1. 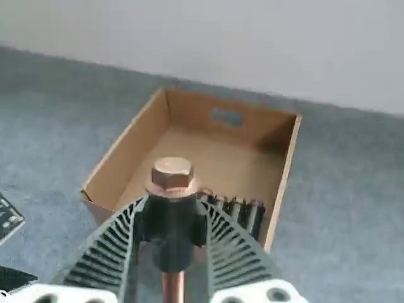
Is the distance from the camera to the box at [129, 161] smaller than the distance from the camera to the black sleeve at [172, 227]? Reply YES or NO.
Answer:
NO
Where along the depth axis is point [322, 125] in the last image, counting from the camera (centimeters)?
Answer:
42
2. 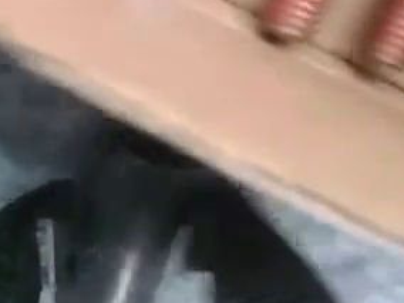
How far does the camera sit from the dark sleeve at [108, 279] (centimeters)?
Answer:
10
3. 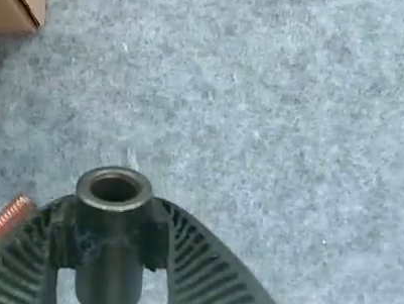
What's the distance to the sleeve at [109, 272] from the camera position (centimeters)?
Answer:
11
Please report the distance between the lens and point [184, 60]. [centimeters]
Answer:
18
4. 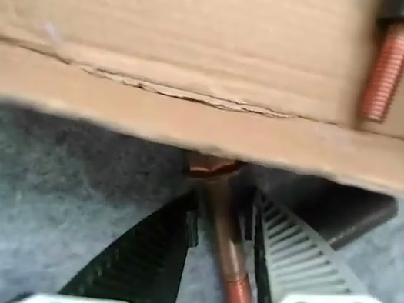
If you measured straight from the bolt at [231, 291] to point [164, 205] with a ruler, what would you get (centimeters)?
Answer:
4
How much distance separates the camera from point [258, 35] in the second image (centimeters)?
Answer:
9
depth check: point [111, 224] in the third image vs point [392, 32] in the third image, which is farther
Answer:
point [392, 32] in the third image
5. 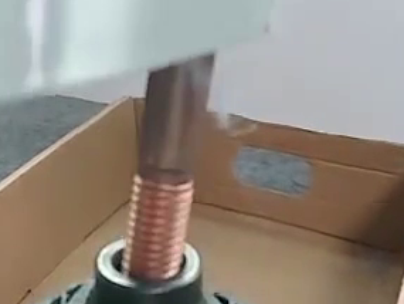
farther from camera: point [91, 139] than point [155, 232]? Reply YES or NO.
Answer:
YES
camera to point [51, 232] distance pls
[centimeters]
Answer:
34
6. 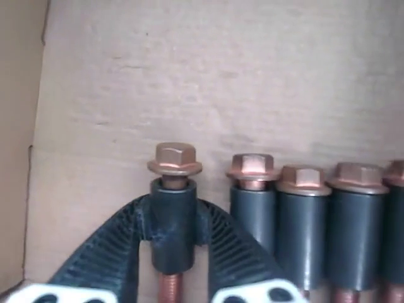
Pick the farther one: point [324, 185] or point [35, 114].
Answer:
point [35, 114]
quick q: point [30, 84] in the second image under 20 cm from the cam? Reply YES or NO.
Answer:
YES
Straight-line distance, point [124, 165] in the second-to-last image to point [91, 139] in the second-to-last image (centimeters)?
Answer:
4
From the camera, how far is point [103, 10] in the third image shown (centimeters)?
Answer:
18
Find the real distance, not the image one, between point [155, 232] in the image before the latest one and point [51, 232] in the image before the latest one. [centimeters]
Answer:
25
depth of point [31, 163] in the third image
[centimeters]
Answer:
17
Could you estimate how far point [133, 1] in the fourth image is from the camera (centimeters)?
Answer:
10
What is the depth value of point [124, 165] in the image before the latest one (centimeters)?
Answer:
40
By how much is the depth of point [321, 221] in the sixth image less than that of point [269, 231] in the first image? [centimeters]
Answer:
13
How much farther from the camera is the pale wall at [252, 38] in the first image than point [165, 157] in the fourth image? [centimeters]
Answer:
31
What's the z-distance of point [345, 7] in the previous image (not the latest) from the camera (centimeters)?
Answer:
42
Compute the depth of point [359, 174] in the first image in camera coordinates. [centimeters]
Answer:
36
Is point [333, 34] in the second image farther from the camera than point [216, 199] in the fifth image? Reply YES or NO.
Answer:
NO
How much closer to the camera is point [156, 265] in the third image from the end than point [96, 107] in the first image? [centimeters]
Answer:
39
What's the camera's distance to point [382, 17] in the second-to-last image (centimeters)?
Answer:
41
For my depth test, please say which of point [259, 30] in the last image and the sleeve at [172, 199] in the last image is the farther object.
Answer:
point [259, 30] in the last image
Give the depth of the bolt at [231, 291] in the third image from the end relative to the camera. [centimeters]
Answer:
12
